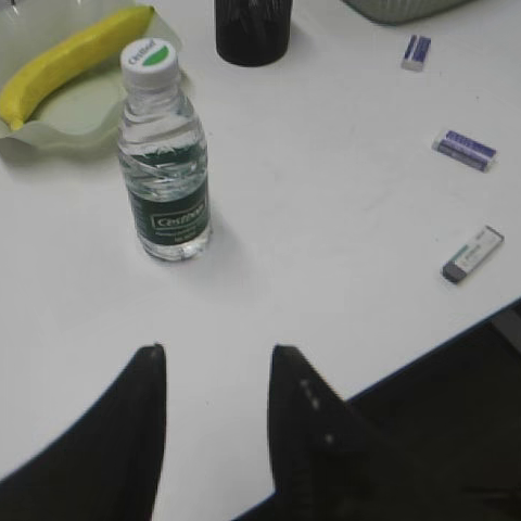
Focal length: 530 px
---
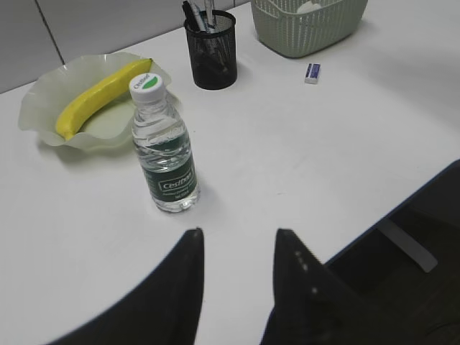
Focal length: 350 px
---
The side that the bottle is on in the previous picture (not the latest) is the left.
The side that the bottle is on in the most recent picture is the left.
